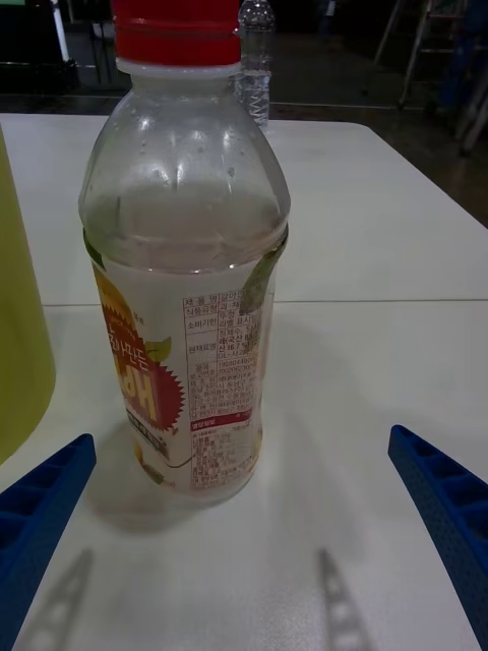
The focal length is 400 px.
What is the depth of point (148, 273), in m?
0.110
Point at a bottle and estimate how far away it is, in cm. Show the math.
Pixel: (183, 276)
Opposite edges: (87, 252), (283, 252)
Size in the image = 283 - 87 = 196 px
Real size: about 5.9 cm
Depth = focal length * real size / size in the image = 400 * 5.9 / 196 = 12.0 cm
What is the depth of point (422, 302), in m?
0.347
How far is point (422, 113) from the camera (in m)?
4.179
